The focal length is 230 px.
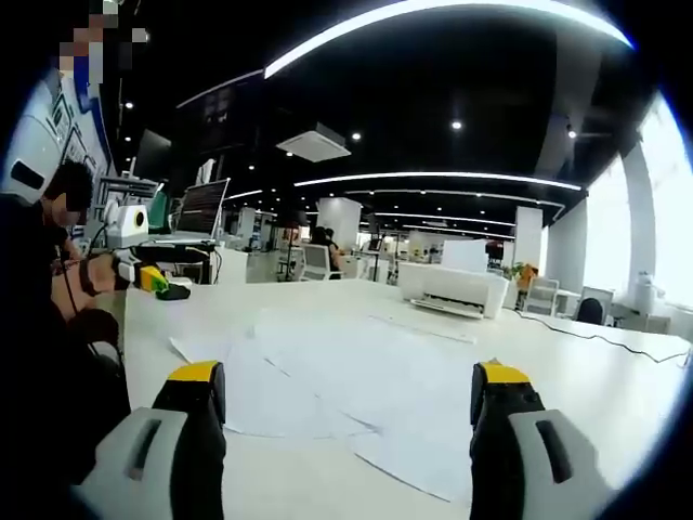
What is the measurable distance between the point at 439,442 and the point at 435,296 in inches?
28.25

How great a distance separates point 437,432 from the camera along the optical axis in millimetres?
174

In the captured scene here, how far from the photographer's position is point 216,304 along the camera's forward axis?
1.610ft

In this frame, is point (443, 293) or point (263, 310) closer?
point (263, 310)

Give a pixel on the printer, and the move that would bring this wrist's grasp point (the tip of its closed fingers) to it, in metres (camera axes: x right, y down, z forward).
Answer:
(453,290), offset (0.380, 0.048, 0.650)

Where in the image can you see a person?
(43, 325)

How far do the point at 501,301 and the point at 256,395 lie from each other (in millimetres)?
763

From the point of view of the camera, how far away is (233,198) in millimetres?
4793

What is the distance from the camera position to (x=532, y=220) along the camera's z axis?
413.3 cm

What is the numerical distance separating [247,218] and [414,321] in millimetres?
5149

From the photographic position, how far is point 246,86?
0.633m

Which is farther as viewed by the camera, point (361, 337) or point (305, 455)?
point (361, 337)

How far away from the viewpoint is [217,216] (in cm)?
75.7

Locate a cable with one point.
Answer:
(620, 345)

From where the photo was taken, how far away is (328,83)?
6.980 ft

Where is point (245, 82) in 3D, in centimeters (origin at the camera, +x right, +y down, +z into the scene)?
(-40.9, -72.2, 62.9)

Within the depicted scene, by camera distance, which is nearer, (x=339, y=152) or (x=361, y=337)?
(x=361, y=337)

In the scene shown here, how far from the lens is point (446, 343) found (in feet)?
1.439

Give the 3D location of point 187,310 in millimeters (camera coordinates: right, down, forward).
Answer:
(-355, 105, 409)

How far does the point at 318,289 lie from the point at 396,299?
12.13 inches
